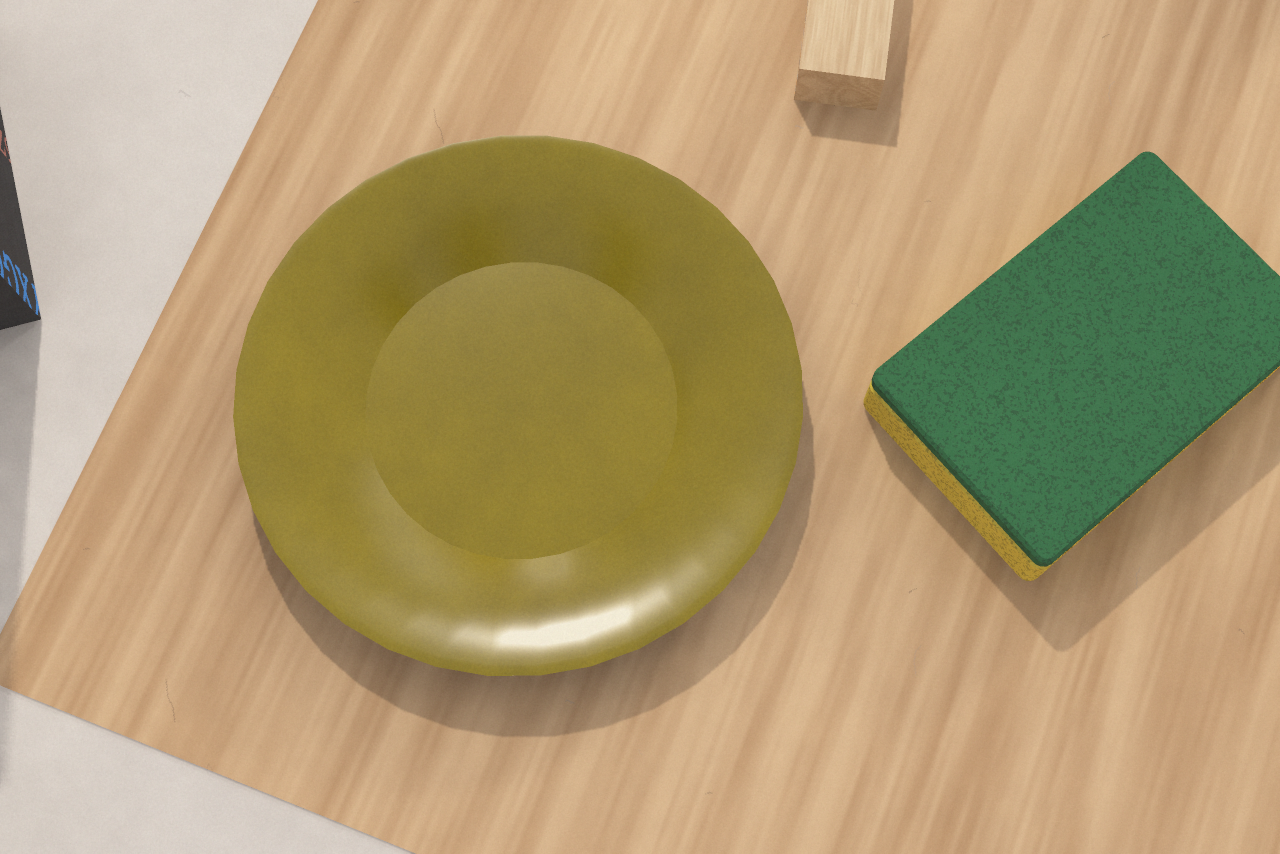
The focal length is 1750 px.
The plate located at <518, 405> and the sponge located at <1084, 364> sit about 15.7 cm from each other.
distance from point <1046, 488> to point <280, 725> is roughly 21.5 cm
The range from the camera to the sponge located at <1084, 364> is 47.8 cm.
